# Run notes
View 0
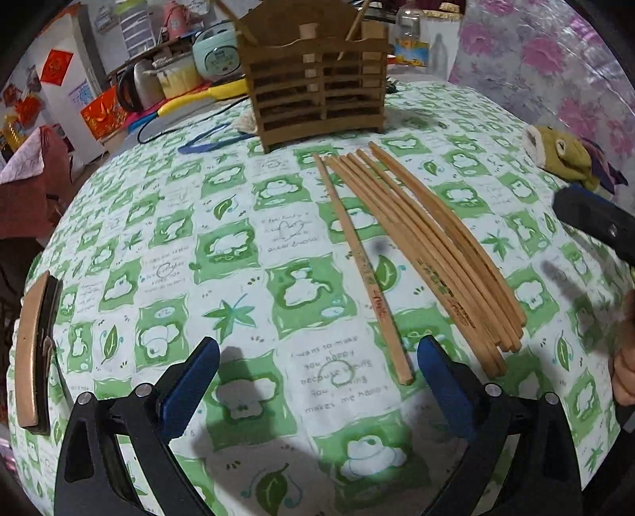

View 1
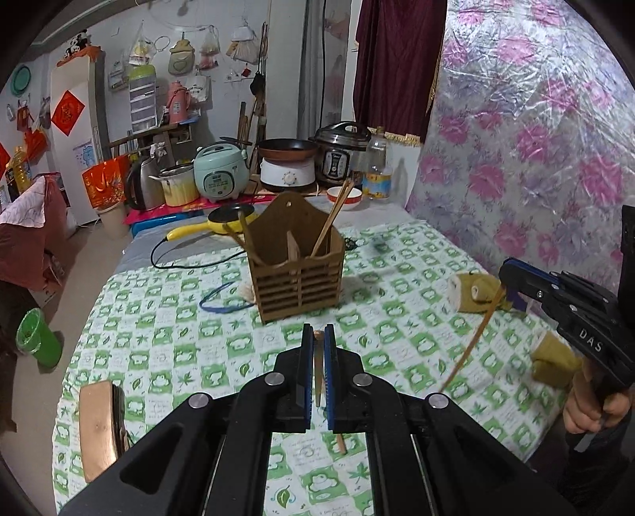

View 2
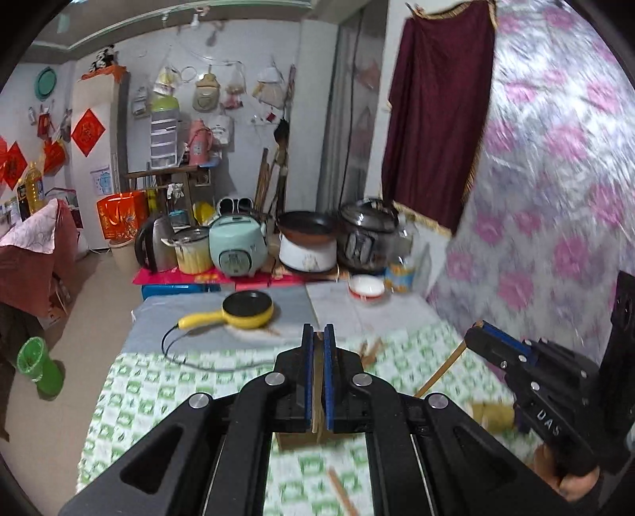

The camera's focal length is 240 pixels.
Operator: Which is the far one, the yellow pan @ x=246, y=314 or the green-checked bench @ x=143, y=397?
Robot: the yellow pan
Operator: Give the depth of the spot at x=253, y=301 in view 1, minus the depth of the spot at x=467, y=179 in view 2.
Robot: -15.9 cm
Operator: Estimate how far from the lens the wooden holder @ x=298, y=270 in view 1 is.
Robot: about 35.6 cm
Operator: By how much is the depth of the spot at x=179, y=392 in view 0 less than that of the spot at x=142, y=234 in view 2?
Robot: 65.7 cm
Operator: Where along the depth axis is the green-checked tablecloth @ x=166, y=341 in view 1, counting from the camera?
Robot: about 34.1 cm
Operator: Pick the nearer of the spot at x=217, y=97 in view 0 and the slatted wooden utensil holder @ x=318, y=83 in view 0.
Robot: the slatted wooden utensil holder @ x=318, y=83 in view 0
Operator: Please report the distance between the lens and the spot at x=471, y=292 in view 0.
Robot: about 12.0 cm
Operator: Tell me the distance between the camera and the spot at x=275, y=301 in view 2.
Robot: about 77.1 cm
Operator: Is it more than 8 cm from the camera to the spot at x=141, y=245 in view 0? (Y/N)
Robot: Y
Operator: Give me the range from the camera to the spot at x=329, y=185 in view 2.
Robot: about 224.0 cm
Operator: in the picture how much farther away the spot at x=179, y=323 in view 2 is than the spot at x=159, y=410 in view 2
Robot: about 20.6 cm
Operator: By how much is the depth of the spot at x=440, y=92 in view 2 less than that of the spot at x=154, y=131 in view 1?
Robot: 73.7 cm
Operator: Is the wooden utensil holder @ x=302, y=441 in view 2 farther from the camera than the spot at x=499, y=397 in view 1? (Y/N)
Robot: Y
